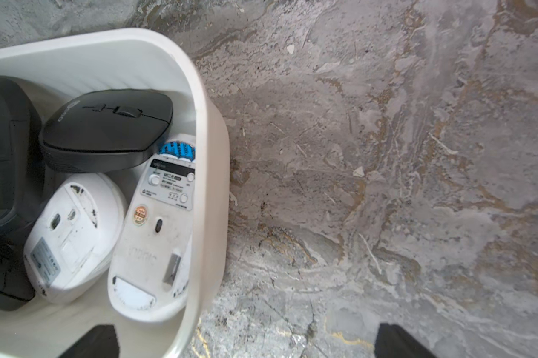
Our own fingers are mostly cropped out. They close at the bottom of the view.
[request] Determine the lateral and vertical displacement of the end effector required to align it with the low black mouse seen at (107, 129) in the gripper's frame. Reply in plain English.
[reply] You'd move 3.3 inches to the left and 1.4 inches up.
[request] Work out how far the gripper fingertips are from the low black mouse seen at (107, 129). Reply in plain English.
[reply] It measures 5.3 inches.
